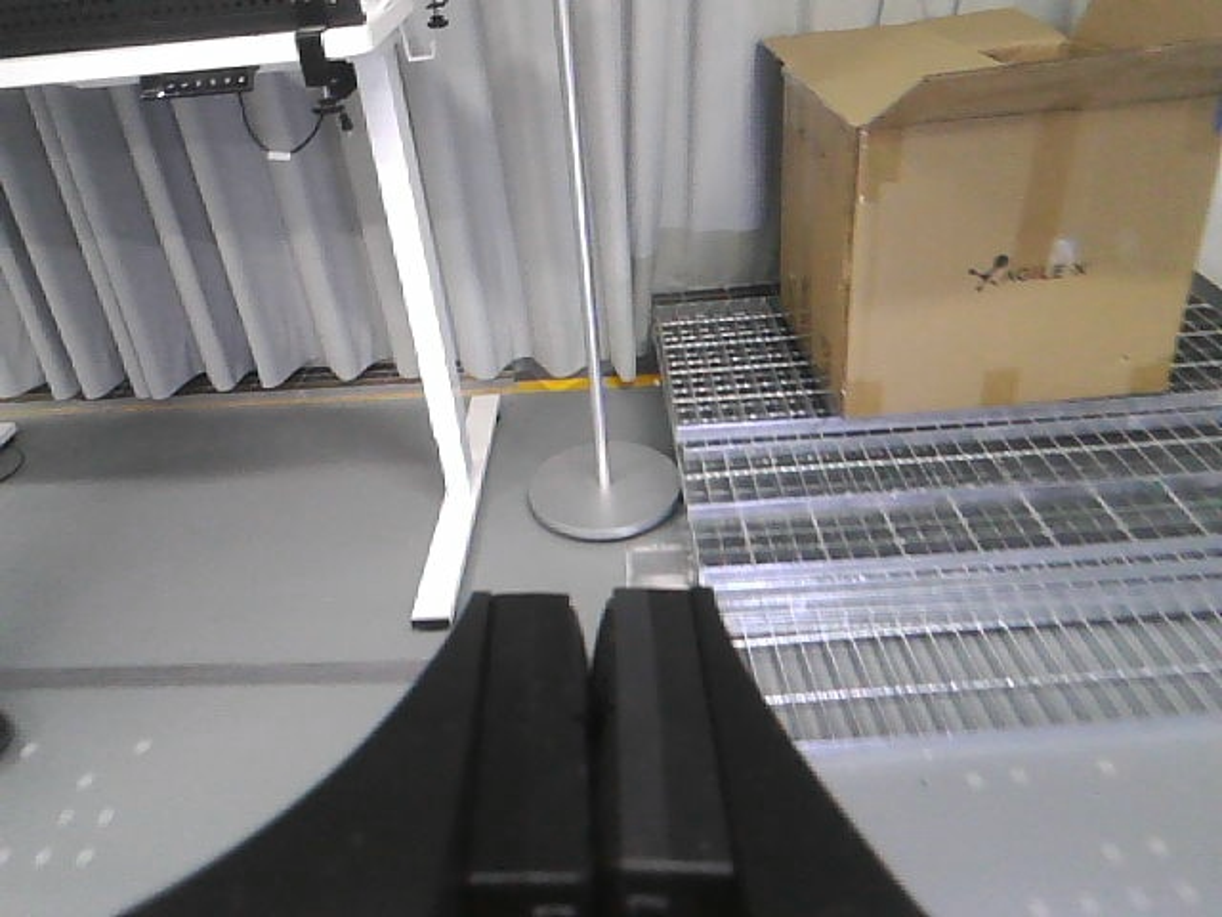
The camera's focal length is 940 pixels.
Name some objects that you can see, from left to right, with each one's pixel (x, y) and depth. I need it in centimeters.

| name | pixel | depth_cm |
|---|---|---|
| gray curtain | [151, 247] | 192.9 |
| white standing desk | [463, 432] | 162.0 |
| metal pole stand | [602, 490] | 165.2 |
| cardboard box | [1003, 207] | 127.2 |
| metal grate platform | [1009, 568] | 128.6 |

